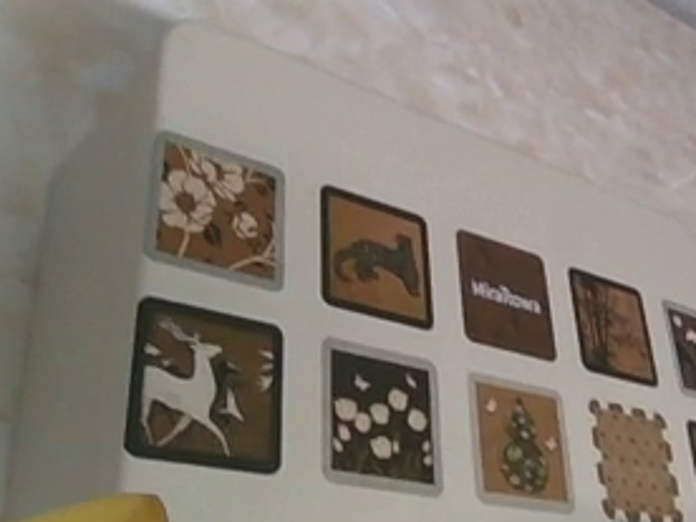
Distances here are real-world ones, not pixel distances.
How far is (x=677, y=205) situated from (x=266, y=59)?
1.154ft

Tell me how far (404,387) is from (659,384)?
116 mm

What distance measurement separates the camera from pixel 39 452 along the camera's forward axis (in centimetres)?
27.9

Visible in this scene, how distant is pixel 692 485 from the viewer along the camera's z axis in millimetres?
334

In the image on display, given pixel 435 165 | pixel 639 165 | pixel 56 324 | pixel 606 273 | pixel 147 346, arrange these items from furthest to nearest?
pixel 639 165 → pixel 606 273 → pixel 435 165 → pixel 56 324 → pixel 147 346

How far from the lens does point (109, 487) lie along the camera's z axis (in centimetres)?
22.7

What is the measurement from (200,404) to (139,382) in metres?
0.016

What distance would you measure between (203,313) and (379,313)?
55 millimetres

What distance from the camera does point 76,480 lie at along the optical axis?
245mm

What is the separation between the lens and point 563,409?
0.313 meters

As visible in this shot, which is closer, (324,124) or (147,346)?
(147,346)

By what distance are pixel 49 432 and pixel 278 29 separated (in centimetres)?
22.4

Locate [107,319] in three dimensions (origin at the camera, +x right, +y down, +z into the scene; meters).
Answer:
(-0.059, 0.014, 0.257)

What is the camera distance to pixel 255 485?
0.795 feet

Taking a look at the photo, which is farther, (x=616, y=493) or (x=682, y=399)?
(x=682, y=399)

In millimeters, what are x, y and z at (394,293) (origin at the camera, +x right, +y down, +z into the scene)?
(14, 9, 292)

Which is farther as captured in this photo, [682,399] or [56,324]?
[682,399]

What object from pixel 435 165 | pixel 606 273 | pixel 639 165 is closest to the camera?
pixel 435 165

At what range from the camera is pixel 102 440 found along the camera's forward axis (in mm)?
239

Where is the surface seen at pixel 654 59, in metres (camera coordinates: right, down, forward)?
(0.204, -0.134, 0.638)

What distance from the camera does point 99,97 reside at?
0.369 metres

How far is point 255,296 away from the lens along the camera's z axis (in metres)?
0.265
